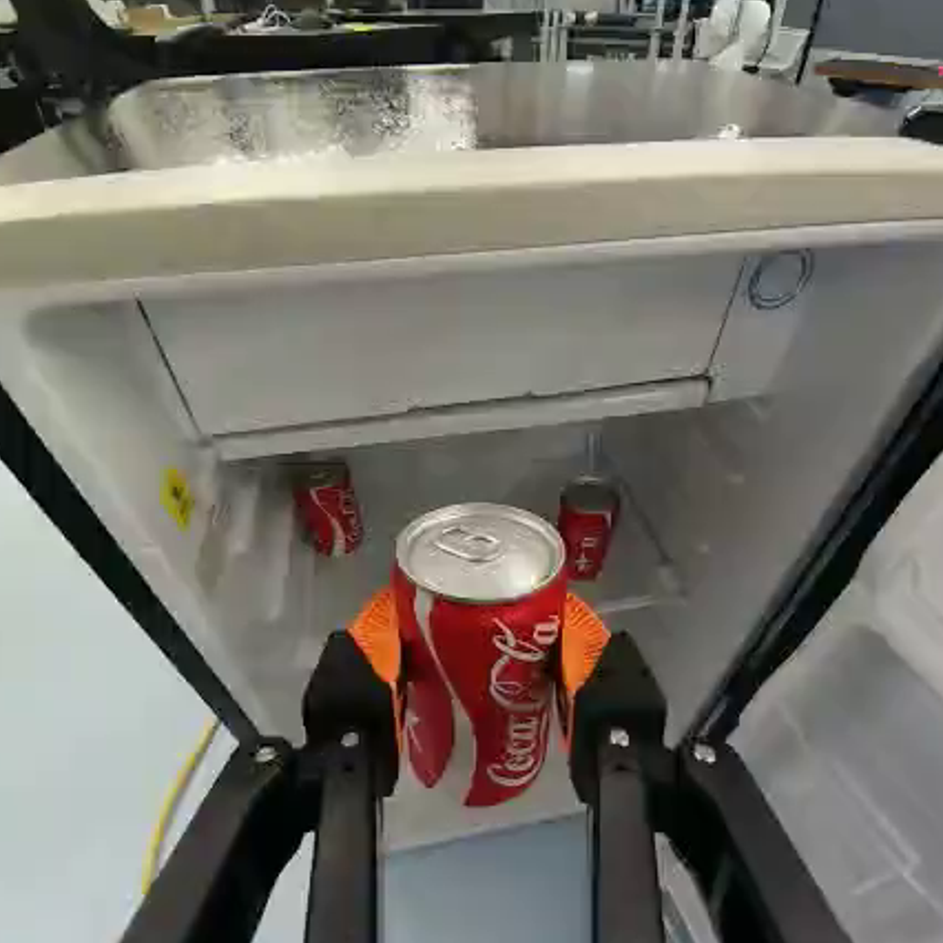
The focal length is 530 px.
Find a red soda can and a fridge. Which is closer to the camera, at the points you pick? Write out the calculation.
Red soda can: at (589, 499), depth ≈ 50.2 cm
Fridge: at (855, 361), depth ≈ 30.3 cm
Depths: 30.3 < 50.2
Closer: fridge
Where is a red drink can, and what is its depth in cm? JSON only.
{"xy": [477, 576], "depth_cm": 16.4}
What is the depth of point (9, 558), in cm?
111.2
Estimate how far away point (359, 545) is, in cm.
60.6
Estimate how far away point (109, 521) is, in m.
0.252
